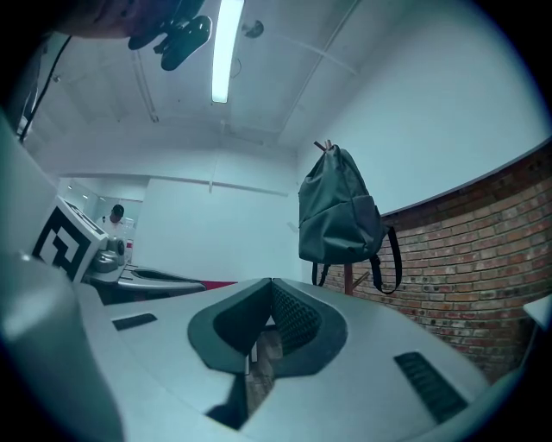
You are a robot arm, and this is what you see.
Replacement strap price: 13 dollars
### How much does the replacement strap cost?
13 dollars

### How much extra distance from the camera does the spot at (288, 134) have compared with the spot at (312, 237)? Reply in plain English.
How much farther the spot at (288, 134) is than the spot at (312, 237) from the camera: 1625 millimetres.

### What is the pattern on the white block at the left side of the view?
A black-and-white square marker pattern

### Find the distance between the backpack @ (339, 216) and the spot at (358, 203). Reply in plain English.
A straight line from the backpack @ (339, 216) to the spot at (358, 203) would be 63 millimetres long.

### From where this photo was taken, how far away is the spot at (181, 130)? Reply in plain English.
The spot at (181, 130) lies at roughly 1804 millimetres from the camera.

### How far away does the spot at (308, 272) sit from the point where this was shot? Reply in plain English.
Seen from the camera, the spot at (308, 272) lies at a depth of 1806 millimetres.

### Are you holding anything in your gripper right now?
No, there is nothing between the gripper's jaws.

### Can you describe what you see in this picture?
A wide-angle view past a gripper shows a dark green backpack hanging in a white-walled room with a brick lower wall, a long ceiling light, and a person in the background.

